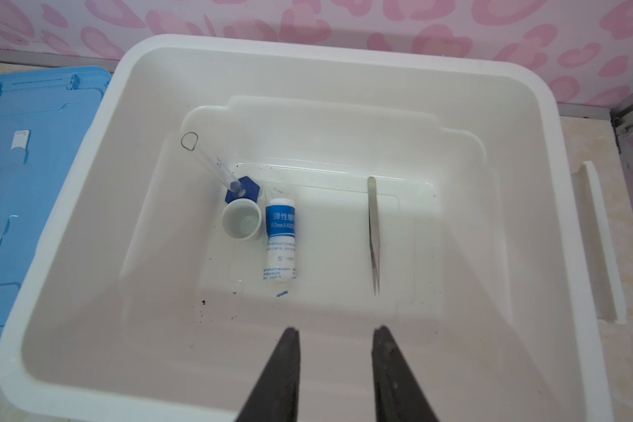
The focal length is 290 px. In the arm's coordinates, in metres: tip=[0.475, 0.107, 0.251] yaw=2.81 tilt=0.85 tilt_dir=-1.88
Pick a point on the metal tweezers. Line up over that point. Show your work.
Metal tweezers: at (373, 234)
Spot straight below the gripper: (334, 316)
Error right in the picture ≈ 0.048 m
Error up in the picture ≈ 0.083 m
Picture right, in the arm's axes = (cos(yaw), sin(yaw)) = (cos(2.81), sin(2.81)) = (-0.946, 0.326)
Picture up, in the arm's axes = (-sin(yaw), cos(yaw)) = (-0.326, -0.946)
Move = error right × picture right + error up × picture up = 0.048 × (-0.946, 0.326) + 0.083 × (-0.326, -0.946) = (-0.072, -0.063) m
Target = tip + move = (0.475, 0.107) + (-0.072, -0.063) = (0.403, 0.044) m
Length of the move = √((-0.072)² + (-0.063)²) = 0.096 m
Lined up before the move (within 0.02 m)? 0.096 ≥ 0.02, so no
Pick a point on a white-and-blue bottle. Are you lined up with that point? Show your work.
White-and-blue bottle: at (280, 239)
Spot straight below the gripper: (334, 316)
Error right in the picture ≈ -0.058 m
Error up in the picture ≈ 0.073 m
Picture right, in the arm's axes = (cos(yaw), sin(yaw)) = (cos(2.81), sin(2.81)) = (-0.946, 0.326)
Picture up, in the arm's axes = (-sin(yaw), cos(yaw)) = (-0.326, -0.946)
Move = error right × picture right + error up × picture up = -0.058 × (-0.946, 0.326) + 0.073 × (-0.326, -0.946) = (0.031, -0.088) m
Target = tip + move = (0.475, 0.107) + (0.031, -0.088) = (0.506, 0.019) m
Length of the move = √(0.031² + (-0.088)²) = 0.093 m
Lined up (within 0.02 m)? 0.093 ≥ 0.02, so no
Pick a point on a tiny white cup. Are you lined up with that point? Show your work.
Tiny white cup: at (242, 219)
Spot straight below the gripper: (334, 316)
Error right in the picture ≈ -0.105 m
Error up in the picture ≈ 0.096 m
Picture right, in the arm's axes = (cos(yaw), sin(yaw)) = (cos(2.81), sin(2.81)) = (-0.946, 0.326)
Picture up, in the arm's axes = (-sin(yaw), cos(yaw)) = (-0.326, -0.946)
Move = error right × picture right + error up × picture up = -0.105 × (-0.946, 0.326) + 0.096 × (-0.326, -0.946) = (0.068, -0.125) m
Target = tip + move = (0.475, 0.107) + (0.068, -0.125) = (0.543, -0.018) m
Length of the move = √(0.068² + (-0.125)²) = 0.142 m
Lined up (within 0.02 m)? 0.142 ≥ 0.02, so no
